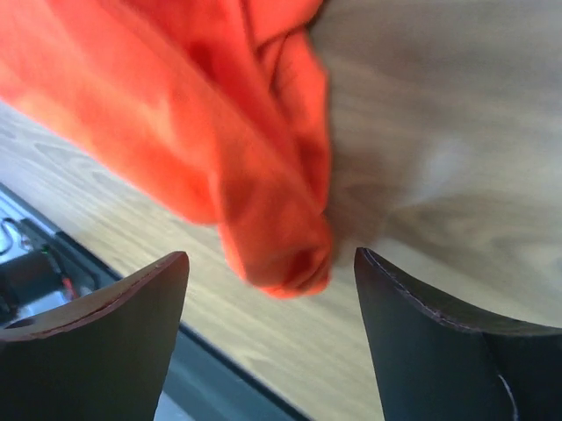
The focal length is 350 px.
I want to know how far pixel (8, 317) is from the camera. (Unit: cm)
Approx. 39.2 centimetres
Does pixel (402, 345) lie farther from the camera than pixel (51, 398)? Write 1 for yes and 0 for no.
1
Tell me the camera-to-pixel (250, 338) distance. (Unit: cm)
Approx. 26.5 centimetres
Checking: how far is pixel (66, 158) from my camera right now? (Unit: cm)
Approx. 35.2 centimetres
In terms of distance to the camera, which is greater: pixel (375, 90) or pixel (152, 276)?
Pixel (375, 90)
